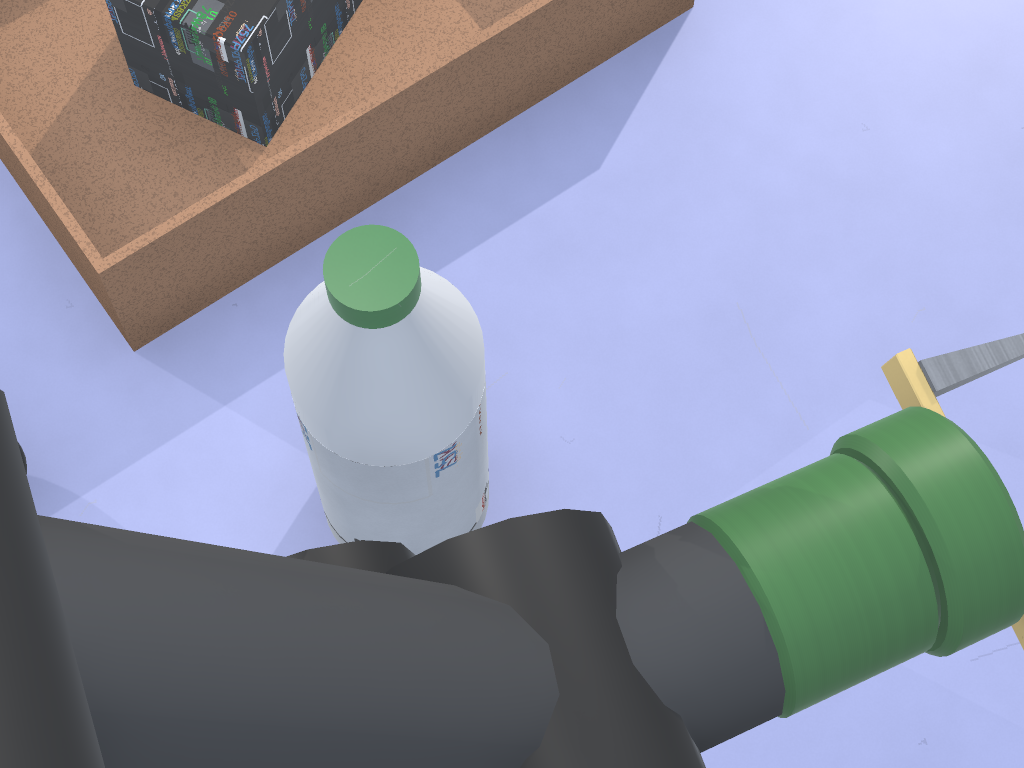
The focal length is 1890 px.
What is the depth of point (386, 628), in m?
0.50
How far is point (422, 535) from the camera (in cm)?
72.5
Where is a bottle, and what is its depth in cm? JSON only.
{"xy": [391, 394], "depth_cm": 61.8}
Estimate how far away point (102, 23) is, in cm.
86.6
